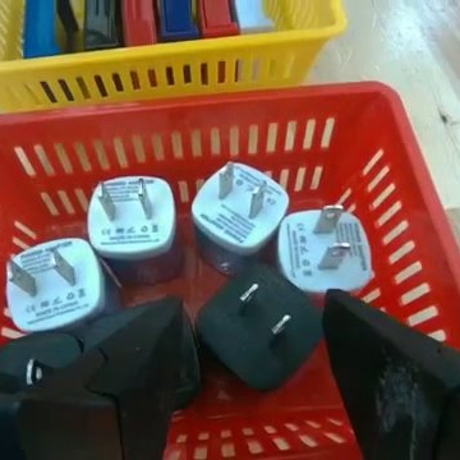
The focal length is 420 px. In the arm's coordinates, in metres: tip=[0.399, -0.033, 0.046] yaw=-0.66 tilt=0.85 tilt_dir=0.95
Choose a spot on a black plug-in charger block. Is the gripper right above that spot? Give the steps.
Black plug-in charger block: pixel (258, 318)
Spot straight below the gripper: (256, 321)
Gap right in the image ≈ 0.001 m
Gap up in the image ≈ 0.001 m
Image right, in the arm's axes = (cos(yaw), sin(yaw)) = (cos(-0.66), sin(-0.66)) = (0.790, -0.613)
Image up, in the arm's axes = (-sin(yaw), cos(yaw)) = (0.613, 0.790)
Move = gap right × image right + gap up × image up = 0.001 × (0.790, -0.613) + 0.001 × (0.613, 0.790) = (0.001, 0.000) m
Goal = tip + move = (0.399, -0.033) + (0.001, 0.000) = (0.400, -0.033) m
Distance to move = √(0.001² + 0.000²) = 0.001 m
Lined up (within 0.02 m)? 0.001 < 0.02, so yes
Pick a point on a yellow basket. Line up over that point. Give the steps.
Yellow basket: pixel (244, 63)
Spot straight below the gripper: (256, 321)
Gap right in the image ≈ 0.000 m
Gap up in the image ≈ 0.100 m
Image right, in the arm's axes = (cos(yaw), sin(yaw)) = (cos(-0.66), sin(-0.66)) = (0.790, -0.613)
Image up, in the arm's axes = (-sin(yaw), cos(yaw)) = (0.613, 0.790)
Move = gap right × image right + gap up × image up = 0.000 × (0.790, -0.613) + 0.100 × (0.613, 0.790) = (0.061, 0.079) m
Goal = tip + move = (0.399, -0.033) + (0.061, 0.079) = (0.460, 0.046) m
Distance to move = √(0.061² + 0.079²) = 0.100 m
Lined up before moving (within 0.02 m)? 0.100 ≥ 0.02, so no
